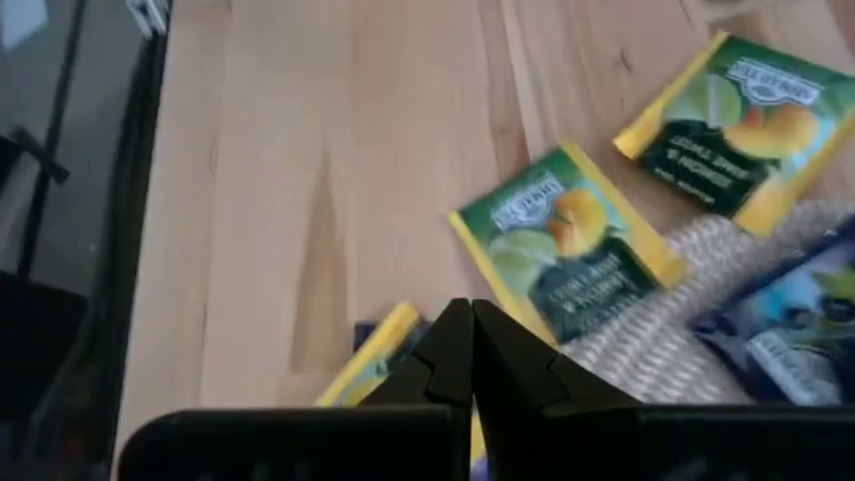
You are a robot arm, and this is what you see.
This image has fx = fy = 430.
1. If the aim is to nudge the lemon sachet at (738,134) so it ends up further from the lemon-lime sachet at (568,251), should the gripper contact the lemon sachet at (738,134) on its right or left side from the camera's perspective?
left
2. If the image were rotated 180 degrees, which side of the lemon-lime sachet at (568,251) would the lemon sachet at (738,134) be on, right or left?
left
